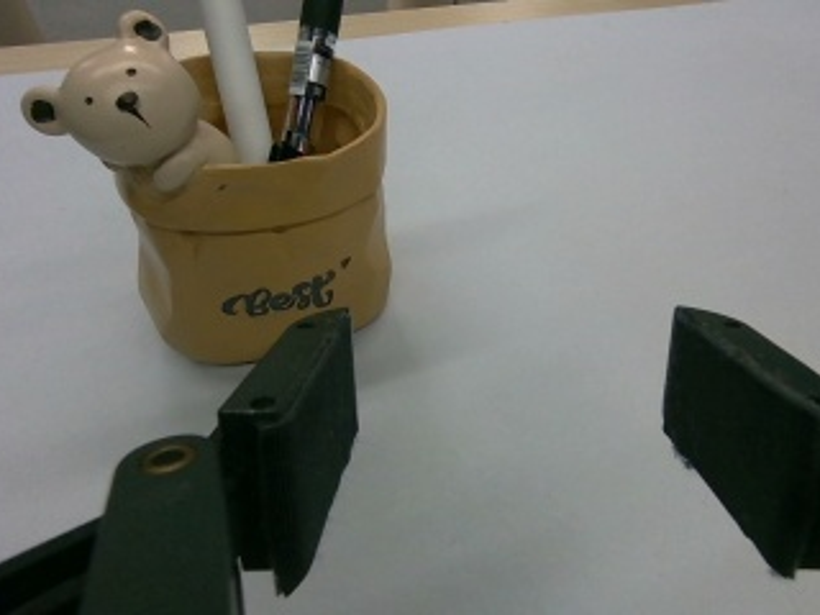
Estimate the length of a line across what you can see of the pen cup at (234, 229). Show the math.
Actual span ≈ 7.7 cm
Opposite edges: (138, 260), (380, 183)
Span in pixels = sqrt((380 - 138)^2 + (260 - 183)^2) = 254 px
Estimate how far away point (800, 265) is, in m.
0.251
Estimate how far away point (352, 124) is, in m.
0.180
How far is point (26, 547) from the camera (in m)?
0.144
